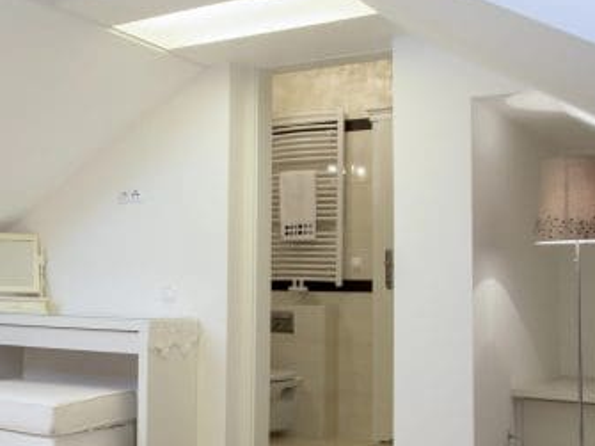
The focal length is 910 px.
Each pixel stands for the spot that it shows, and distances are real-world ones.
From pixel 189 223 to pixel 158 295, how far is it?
444 millimetres

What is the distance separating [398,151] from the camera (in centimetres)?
445

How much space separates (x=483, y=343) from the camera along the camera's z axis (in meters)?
4.31

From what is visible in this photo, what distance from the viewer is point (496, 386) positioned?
447 cm

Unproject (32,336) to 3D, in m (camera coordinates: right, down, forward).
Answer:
(-1.42, 0.61, 4.71)

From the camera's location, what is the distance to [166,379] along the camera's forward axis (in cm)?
455

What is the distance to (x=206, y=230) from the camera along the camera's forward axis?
192 inches

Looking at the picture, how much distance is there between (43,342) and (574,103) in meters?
2.75

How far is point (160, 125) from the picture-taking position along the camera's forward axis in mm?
5100

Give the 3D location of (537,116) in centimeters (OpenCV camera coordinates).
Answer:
(110, -50, 474)

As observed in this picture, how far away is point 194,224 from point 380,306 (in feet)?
7.49

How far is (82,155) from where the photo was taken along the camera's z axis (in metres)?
5.21

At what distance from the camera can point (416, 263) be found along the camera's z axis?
171 inches

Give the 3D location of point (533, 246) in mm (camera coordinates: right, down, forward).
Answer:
(1197, 136, 5152)

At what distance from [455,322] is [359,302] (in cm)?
269

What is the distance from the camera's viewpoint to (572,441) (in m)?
4.63

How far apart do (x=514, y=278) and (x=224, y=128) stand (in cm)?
163
